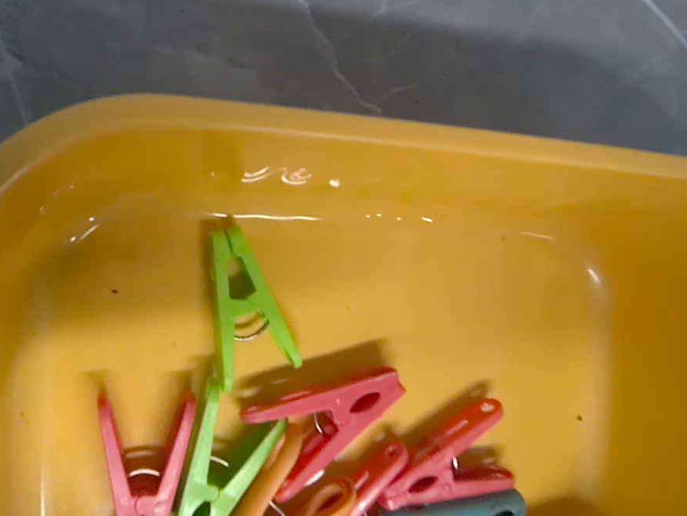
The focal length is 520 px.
| measured depth of point column 654, row 325 | 21 cm |
| est. distance point column 654, row 325 to point column 671, row 187 | 7 cm |
| point column 376, row 475 observed depth | 18 cm |
| nearest pick (point column 403, row 391, point column 671, row 187) | point column 671, row 187 |
| point column 187, row 120 distance to camera | 10 cm |
| viewer distance to point column 422, row 79 | 20 cm |
| point column 248, row 18 depth estimate | 17 cm |
